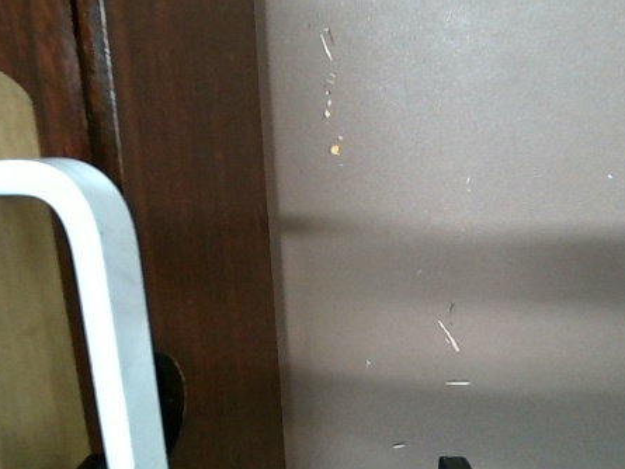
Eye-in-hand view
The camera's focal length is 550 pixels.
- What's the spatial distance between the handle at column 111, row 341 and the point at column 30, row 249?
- 35 mm
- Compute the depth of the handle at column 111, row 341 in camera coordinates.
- 114 mm
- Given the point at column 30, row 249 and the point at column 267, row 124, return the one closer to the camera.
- the point at column 30, row 249
